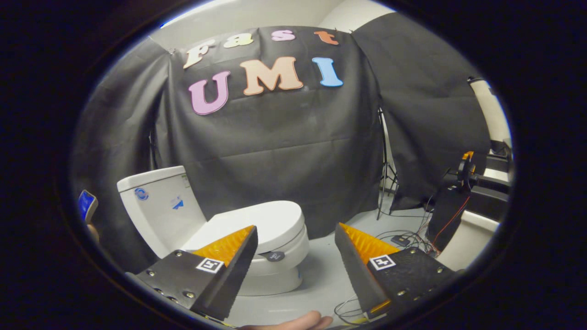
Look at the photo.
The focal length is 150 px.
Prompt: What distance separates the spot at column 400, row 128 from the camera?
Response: 88.7 centimetres.

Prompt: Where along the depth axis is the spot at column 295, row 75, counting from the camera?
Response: 76.8 centimetres.

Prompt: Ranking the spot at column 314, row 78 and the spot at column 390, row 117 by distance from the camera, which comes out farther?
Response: The spot at column 390, row 117.

